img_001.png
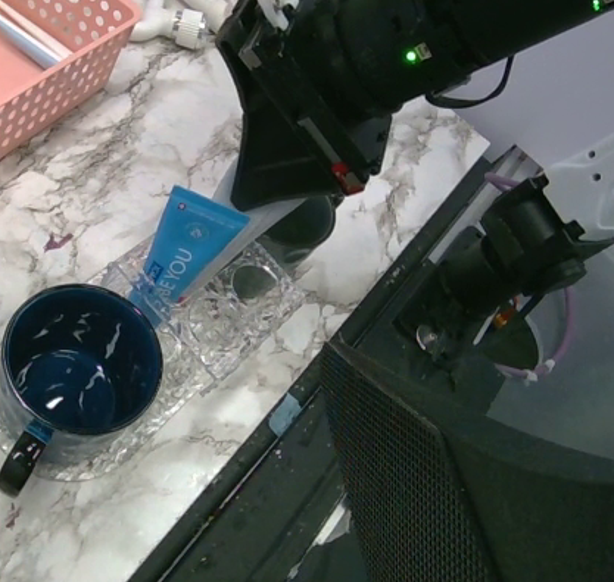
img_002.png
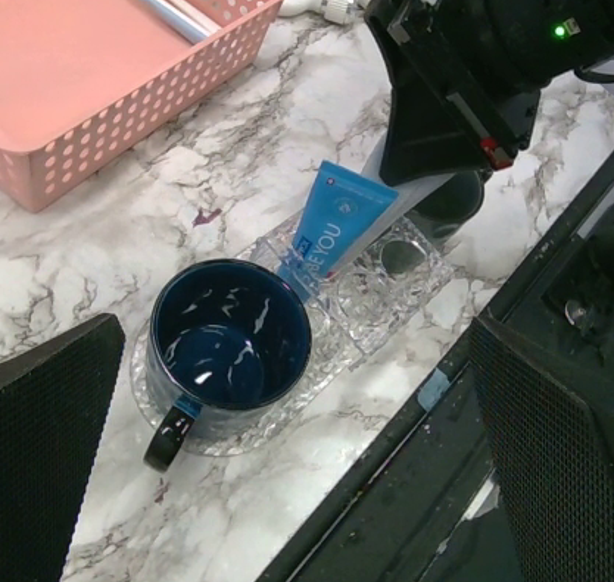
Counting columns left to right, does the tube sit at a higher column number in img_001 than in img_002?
no
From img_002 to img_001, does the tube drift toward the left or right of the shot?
left
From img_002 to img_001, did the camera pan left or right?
right
